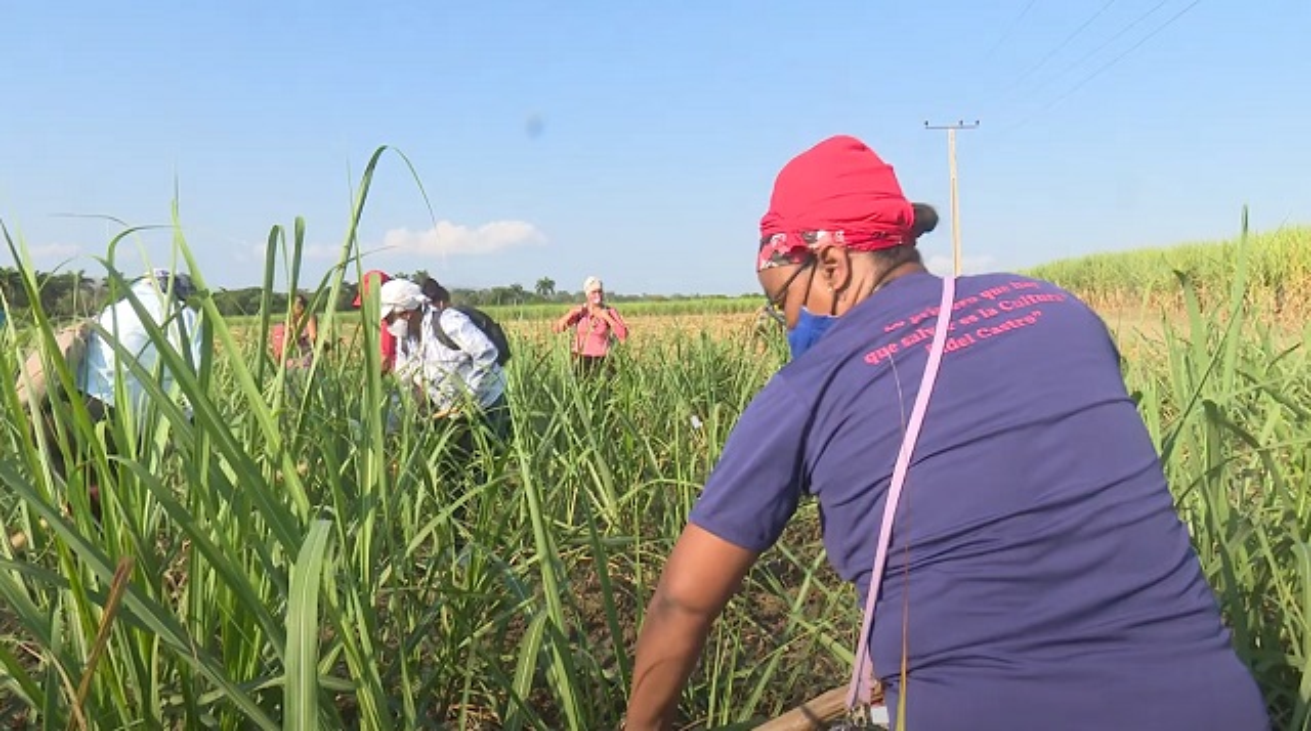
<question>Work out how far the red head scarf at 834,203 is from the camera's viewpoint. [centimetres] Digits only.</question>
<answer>227.5</answer>
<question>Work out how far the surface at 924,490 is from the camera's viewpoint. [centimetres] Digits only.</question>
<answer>210.8</answer>
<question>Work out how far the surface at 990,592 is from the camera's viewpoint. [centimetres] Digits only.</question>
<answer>210.1</answer>
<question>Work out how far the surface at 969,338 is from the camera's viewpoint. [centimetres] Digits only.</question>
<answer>214.8</answer>
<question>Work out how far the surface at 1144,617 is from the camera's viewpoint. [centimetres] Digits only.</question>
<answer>209.5</answer>
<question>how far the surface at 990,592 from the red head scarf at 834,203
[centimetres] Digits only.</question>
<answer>69.0</answer>
